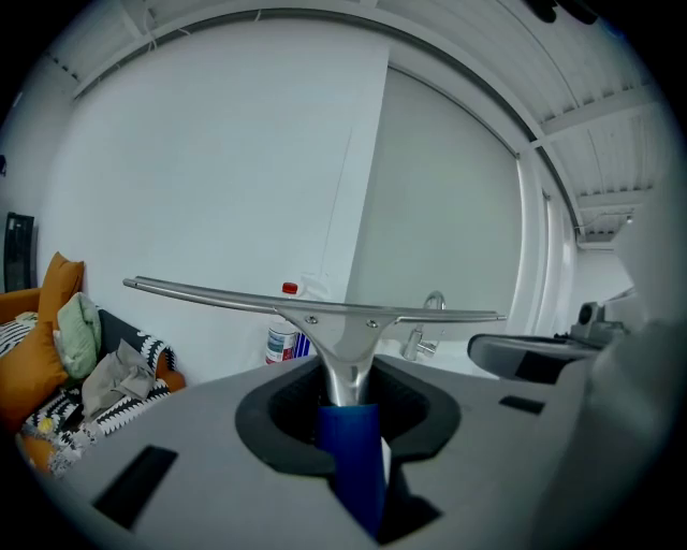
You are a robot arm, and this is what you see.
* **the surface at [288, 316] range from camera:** 10.9 cm
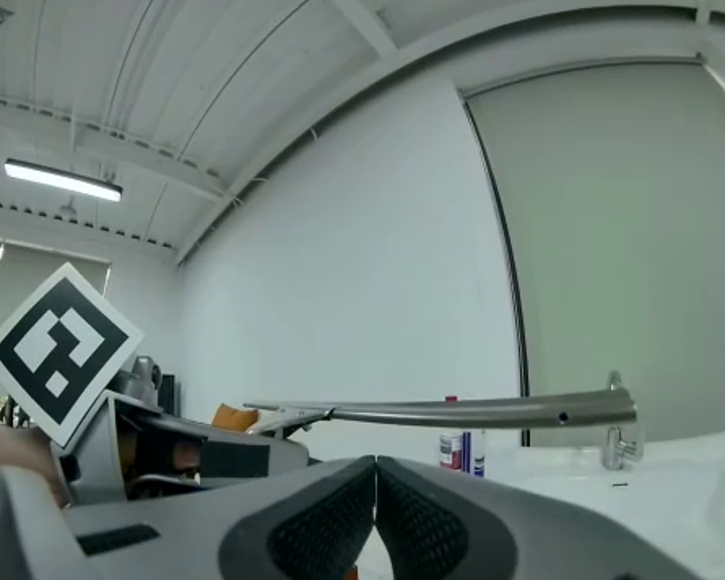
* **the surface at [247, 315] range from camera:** 173.5 cm
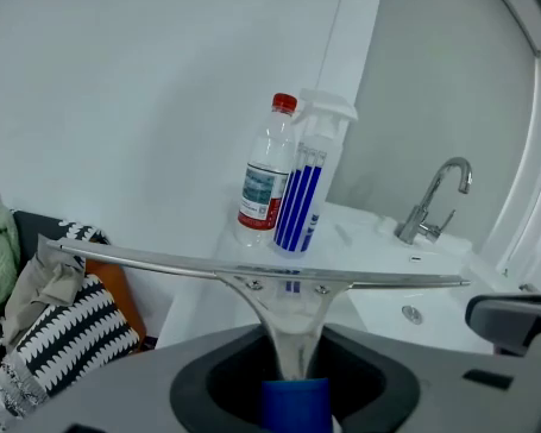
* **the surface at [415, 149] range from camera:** 55.9 cm
